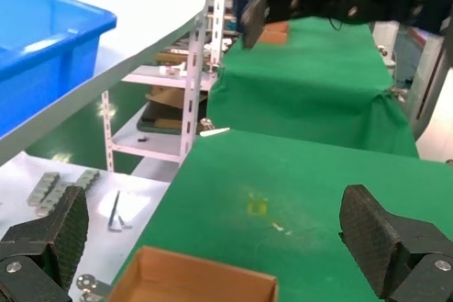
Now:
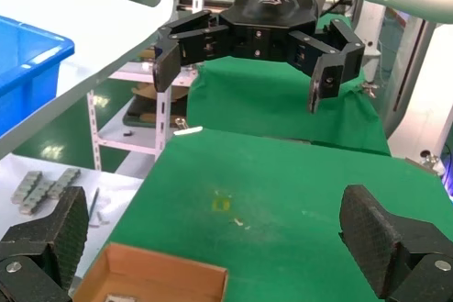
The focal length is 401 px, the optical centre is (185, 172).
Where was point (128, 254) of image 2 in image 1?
[162, 260]
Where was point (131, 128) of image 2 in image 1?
[146, 134]
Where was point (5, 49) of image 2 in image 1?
[37, 22]
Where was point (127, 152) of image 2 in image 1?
[141, 158]
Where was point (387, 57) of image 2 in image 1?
[402, 69]
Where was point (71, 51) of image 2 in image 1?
[113, 25]
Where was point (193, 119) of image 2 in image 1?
[216, 122]
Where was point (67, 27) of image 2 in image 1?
hidden
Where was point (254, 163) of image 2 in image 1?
[288, 166]
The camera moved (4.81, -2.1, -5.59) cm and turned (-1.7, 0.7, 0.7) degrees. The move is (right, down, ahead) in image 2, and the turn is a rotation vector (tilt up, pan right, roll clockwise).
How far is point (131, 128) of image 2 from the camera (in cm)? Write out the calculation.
Same point in image 1: (146, 134)
Lens distortion: small
Without the rotation = (146, 134) rotated by (1.7, -0.7, -0.7) degrees = (140, 122)
Parallax in x = 140 − 131 = 9 px, too small to triangulate
Depth by eye ≈ 188.3 cm
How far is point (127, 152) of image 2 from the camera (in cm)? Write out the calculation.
Same point in image 1: (141, 158)
Lens distortion: small
Without the rotation = (141, 158) rotated by (1.7, -0.7, -0.7) degrees = (136, 147)
Parallax in x = 136 − 127 = 9 px, too small to triangulate
Depth by eye ≈ 226.5 cm
